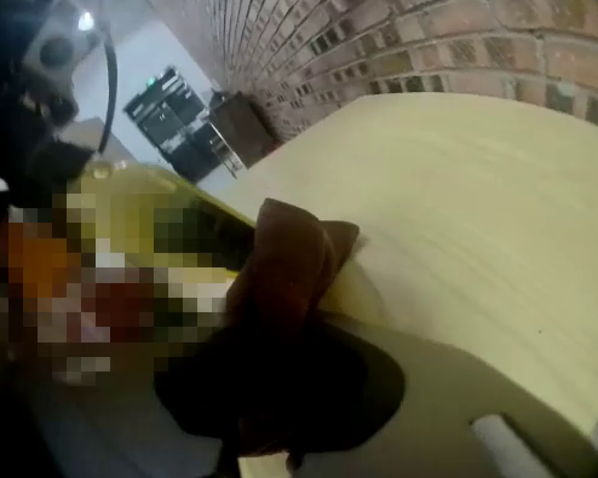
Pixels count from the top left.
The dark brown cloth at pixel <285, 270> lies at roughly 10.1 centimeters from the camera.
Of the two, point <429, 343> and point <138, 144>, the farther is point <138, 144>.
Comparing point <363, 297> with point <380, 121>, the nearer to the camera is point <363, 297>.
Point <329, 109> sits 65.4 centimeters from the camera.
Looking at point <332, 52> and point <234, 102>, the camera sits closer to point <332, 52>.
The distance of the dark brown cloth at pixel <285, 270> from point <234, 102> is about 188.3 centimeters.
